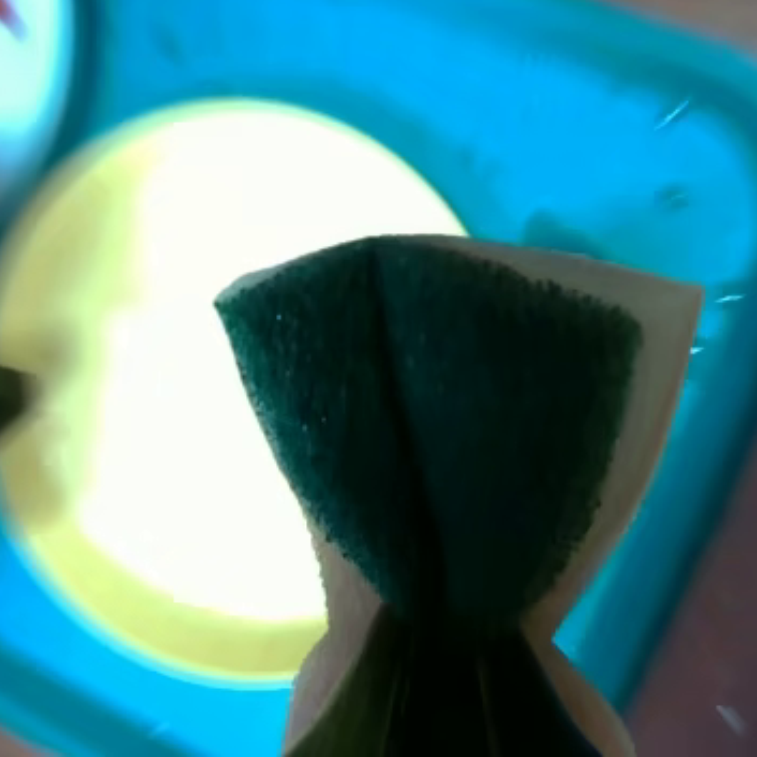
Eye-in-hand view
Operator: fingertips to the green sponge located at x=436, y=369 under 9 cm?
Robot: Yep.
